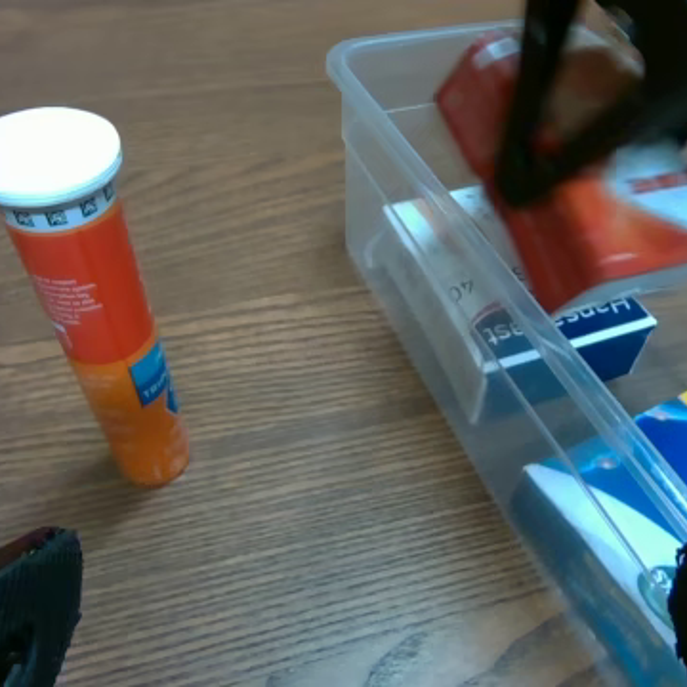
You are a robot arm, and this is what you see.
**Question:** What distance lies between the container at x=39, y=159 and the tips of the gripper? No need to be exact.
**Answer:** 11 cm.

